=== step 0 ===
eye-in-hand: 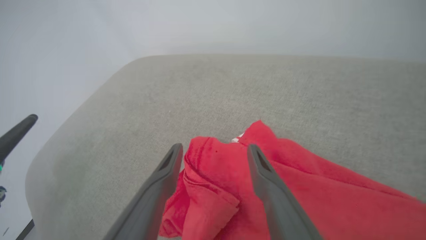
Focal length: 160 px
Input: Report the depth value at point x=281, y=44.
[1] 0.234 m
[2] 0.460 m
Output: 2
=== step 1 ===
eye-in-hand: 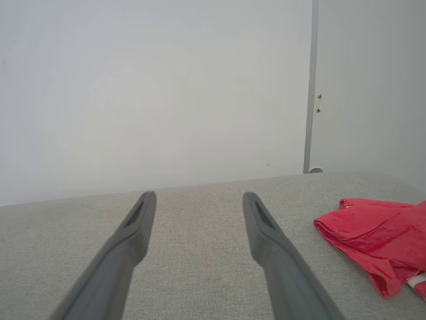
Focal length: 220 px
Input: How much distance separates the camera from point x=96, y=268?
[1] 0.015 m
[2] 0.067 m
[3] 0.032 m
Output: 2
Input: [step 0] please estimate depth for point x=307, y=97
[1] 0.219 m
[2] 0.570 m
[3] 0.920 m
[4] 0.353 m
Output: 1
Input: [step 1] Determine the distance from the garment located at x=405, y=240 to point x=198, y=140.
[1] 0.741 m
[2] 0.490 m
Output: 2
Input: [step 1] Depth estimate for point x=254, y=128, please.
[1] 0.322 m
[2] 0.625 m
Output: 2
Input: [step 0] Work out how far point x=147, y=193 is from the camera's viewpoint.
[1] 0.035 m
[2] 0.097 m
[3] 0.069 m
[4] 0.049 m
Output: 3
